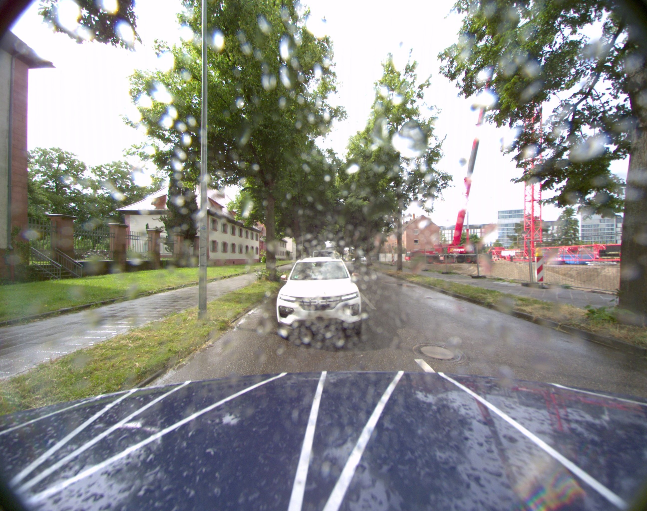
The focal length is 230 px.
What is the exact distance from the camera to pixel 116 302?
6.98 meters

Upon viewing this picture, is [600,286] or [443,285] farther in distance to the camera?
[600,286]

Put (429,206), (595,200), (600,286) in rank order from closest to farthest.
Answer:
(595,200) → (429,206) → (600,286)

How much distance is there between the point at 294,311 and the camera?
3.79 m

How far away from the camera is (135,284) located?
416 inches

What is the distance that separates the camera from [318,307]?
374 centimetres

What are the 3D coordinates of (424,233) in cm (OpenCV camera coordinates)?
(2774, -667, 6309)

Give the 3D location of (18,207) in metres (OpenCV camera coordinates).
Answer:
(-15.11, -2.46, 11.21)

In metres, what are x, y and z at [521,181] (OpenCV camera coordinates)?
(5.31, -2.06, 6.13)

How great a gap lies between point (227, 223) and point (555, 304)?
36074 mm

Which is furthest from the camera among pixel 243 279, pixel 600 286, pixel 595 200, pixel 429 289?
pixel 600 286

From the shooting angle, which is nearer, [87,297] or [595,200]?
[595,200]

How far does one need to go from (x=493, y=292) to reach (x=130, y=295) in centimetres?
1351

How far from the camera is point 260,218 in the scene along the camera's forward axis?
82.9 feet

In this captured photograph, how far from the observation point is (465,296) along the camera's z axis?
27.5ft

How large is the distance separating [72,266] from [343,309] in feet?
59.2

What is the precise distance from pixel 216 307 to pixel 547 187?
963 cm

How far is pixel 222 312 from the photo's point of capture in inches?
259

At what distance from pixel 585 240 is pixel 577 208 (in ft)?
7.49

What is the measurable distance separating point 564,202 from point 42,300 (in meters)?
15.3

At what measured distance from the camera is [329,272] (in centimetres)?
559

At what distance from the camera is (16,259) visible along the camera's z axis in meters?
11.1

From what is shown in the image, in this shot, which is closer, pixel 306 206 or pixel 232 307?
pixel 232 307
